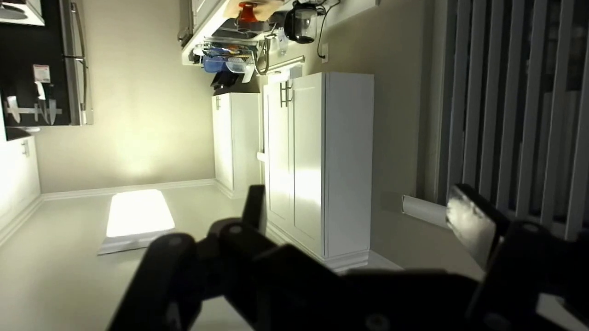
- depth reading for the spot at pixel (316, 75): 192 centimetres
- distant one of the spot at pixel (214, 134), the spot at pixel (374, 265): The spot at pixel (214, 134)
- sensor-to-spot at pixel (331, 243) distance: 200 centimetres
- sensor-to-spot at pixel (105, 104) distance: 365 centimetres
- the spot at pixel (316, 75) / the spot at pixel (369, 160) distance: 59 centimetres
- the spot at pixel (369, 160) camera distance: 205 centimetres
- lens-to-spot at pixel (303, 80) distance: 207 centimetres
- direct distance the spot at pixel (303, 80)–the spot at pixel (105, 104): 264 centimetres
